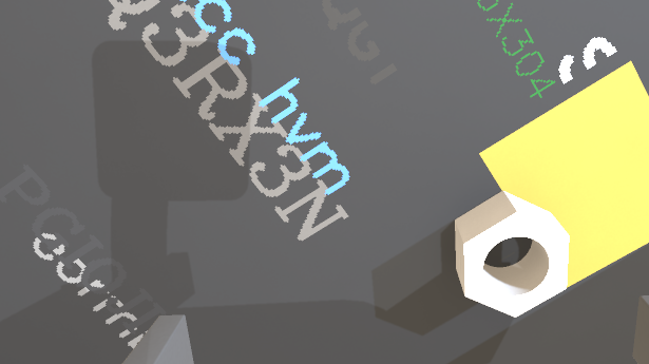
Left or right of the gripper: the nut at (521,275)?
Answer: Right
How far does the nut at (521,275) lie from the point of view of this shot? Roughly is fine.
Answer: 173 mm
